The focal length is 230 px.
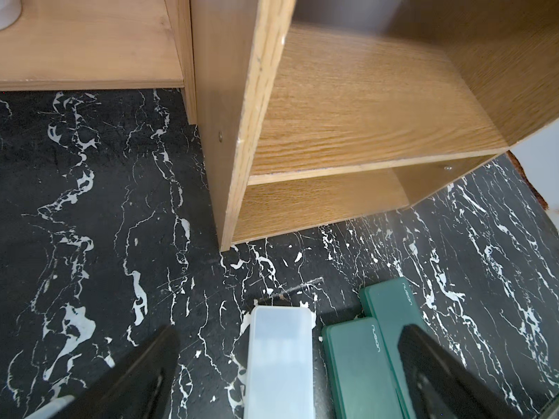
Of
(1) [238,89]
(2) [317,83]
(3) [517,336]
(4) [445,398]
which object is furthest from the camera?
(3) [517,336]

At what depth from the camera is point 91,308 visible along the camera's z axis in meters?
0.25

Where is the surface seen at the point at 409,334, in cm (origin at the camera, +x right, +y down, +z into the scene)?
(5.0, 4.5, 8.8)

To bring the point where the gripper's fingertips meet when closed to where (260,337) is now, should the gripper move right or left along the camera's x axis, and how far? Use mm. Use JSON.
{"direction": "left", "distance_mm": 25}

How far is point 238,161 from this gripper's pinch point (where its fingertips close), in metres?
0.09

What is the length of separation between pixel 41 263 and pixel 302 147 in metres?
0.29

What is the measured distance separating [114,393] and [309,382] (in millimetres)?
236

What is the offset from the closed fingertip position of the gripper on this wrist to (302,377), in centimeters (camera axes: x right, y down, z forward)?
(2.0, 11.9, 15.5)

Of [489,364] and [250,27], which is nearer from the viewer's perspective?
[250,27]

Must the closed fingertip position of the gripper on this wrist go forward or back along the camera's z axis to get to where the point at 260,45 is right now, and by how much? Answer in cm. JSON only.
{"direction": "back", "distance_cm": 2.0}

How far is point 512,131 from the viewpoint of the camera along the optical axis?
0.24 metres

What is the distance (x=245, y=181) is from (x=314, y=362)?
23.1 centimetres

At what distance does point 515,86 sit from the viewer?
0.24 meters

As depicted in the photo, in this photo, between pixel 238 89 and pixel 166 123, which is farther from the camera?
pixel 166 123

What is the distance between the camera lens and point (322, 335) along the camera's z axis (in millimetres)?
286

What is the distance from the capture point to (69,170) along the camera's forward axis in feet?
0.96

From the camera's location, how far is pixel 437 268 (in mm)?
373

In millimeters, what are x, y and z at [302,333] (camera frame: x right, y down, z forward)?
(26, 128, 260)

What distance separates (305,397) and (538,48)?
1.328 feet

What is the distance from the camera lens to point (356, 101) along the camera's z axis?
20.7cm

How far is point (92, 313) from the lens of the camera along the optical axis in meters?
0.25

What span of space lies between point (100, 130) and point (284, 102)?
0.28 m

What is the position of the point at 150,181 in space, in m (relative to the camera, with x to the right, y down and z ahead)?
(-0.166, -0.035, 0.313)

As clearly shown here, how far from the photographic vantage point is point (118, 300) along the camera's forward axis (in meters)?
0.26

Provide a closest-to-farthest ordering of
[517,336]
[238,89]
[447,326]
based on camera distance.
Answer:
[238,89] < [447,326] < [517,336]

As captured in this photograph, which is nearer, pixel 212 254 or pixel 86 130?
pixel 212 254

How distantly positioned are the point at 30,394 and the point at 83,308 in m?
0.07
